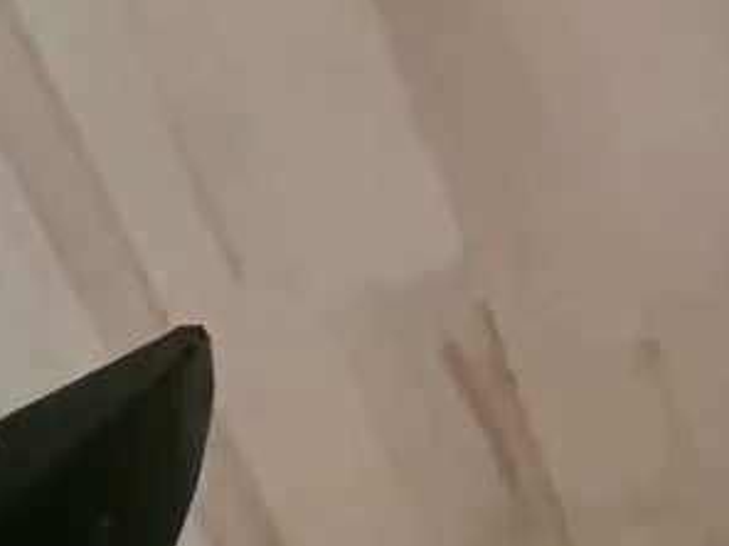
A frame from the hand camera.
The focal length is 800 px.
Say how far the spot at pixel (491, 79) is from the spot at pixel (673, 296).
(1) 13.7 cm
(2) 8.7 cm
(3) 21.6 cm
(2) 8.7 cm
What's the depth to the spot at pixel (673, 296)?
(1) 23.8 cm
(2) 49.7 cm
(1) 23.8 cm
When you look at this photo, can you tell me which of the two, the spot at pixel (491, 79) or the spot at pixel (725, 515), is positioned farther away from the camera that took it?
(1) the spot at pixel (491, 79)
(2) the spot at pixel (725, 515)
(2) the spot at pixel (725, 515)
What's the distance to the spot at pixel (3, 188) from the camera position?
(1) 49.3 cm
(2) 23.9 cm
(2) 23.9 cm
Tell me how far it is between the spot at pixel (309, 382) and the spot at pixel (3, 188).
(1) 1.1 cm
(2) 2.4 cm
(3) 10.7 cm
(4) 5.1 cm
(3) 10.7 cm
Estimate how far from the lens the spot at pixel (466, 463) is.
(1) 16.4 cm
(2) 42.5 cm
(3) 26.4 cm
(3) 26.4 cm
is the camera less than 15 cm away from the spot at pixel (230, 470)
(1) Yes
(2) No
(2) No
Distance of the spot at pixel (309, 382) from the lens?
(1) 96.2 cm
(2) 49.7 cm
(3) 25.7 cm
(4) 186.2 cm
(3) 25.7 cm
